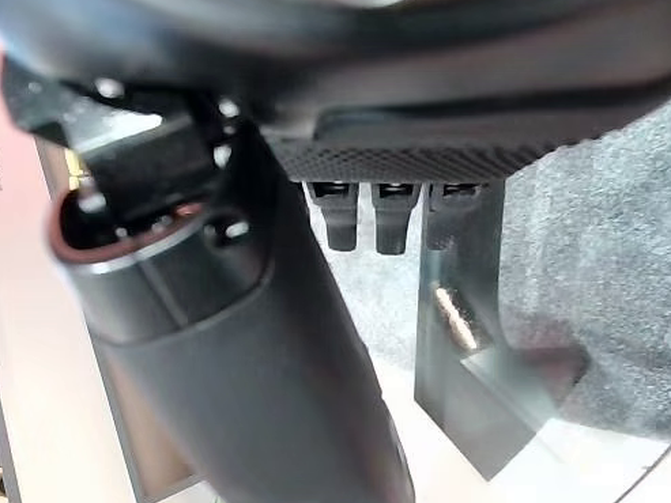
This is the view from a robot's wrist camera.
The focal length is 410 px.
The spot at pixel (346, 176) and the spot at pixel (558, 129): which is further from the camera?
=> The spot at pixel (346, 176)
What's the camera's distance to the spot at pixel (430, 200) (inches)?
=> 5.5 inches
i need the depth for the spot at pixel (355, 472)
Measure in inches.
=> 3.9 inches
